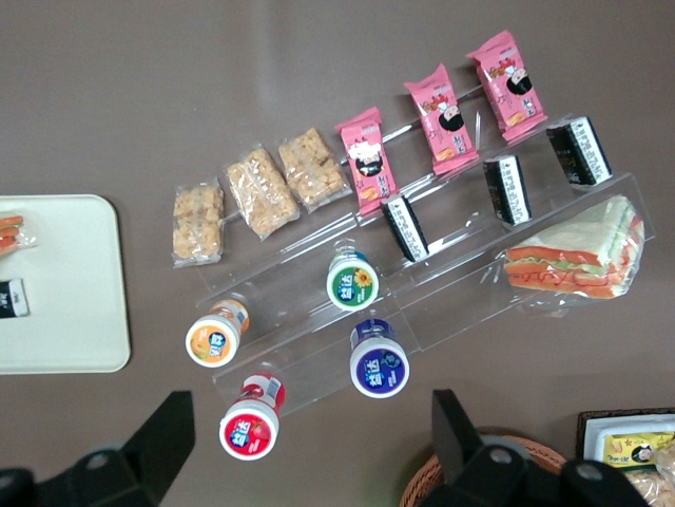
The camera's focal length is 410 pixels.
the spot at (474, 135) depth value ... 0.56 metres
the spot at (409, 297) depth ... 0.60 metres
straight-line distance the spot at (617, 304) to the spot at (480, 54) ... 0.42 metres
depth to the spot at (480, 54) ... 0.50 metres
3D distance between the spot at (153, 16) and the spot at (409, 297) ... 0.53 metres
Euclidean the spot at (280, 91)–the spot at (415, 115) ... 0.19 metres
